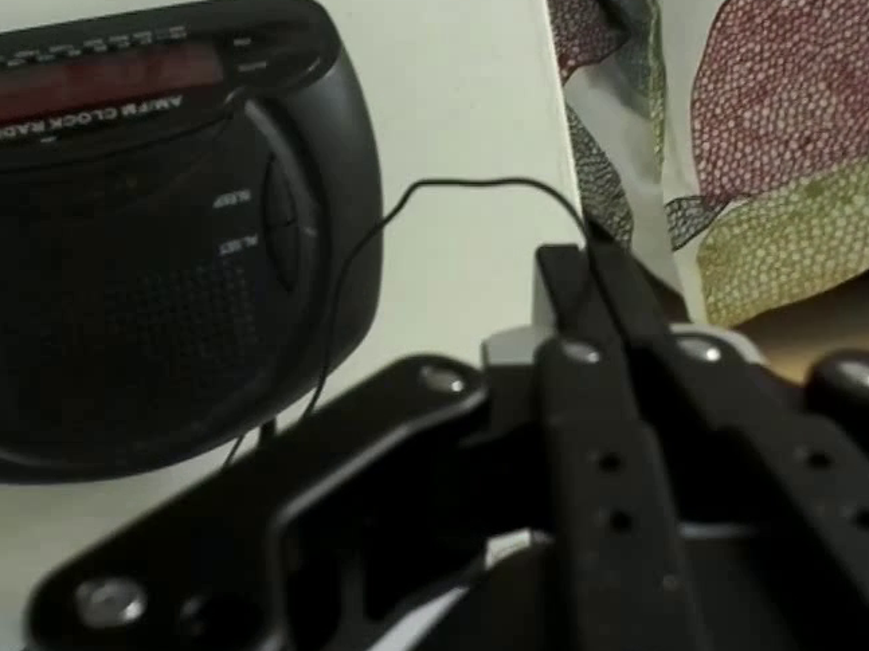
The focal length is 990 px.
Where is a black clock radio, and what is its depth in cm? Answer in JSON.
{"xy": [74, 195], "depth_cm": 21.4}
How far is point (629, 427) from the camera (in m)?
0.104
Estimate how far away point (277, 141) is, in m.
0.228
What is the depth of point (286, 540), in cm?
9.4
